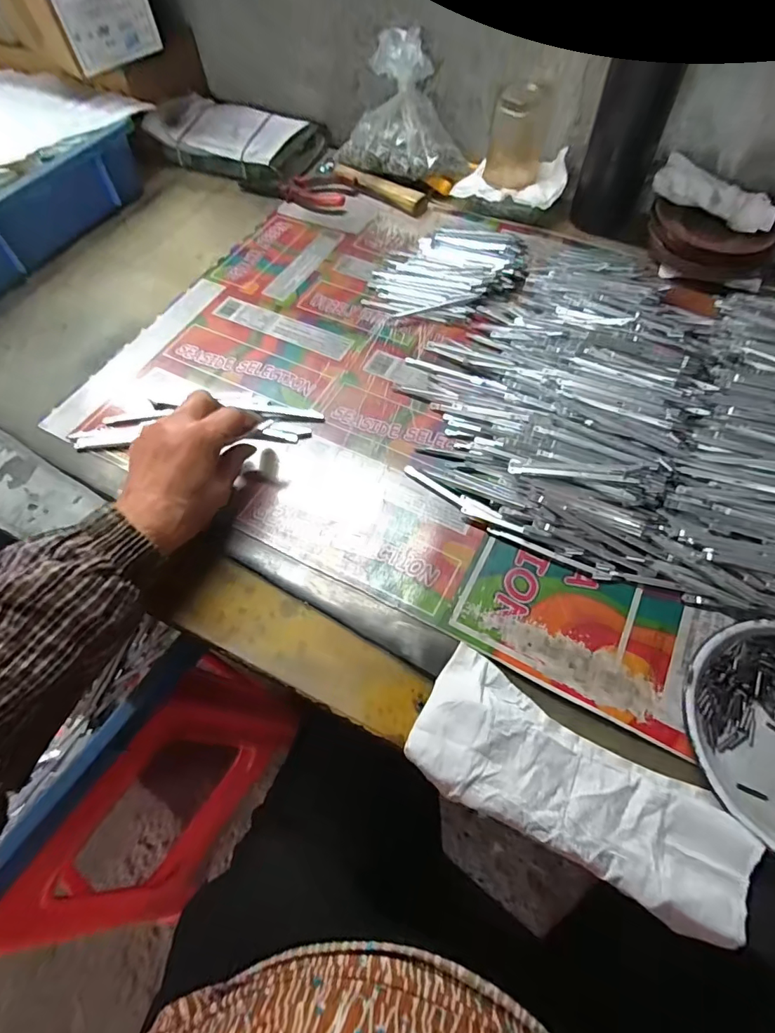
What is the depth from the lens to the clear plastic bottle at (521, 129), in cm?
53.1
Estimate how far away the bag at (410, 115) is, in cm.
54.4
